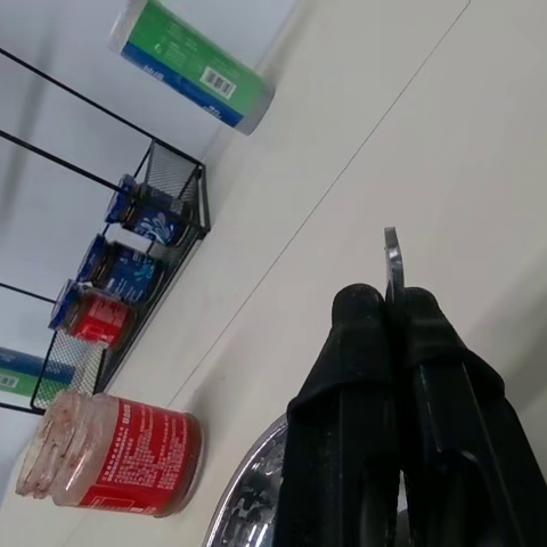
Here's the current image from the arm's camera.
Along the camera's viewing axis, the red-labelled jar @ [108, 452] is twenty-three centimetres out.
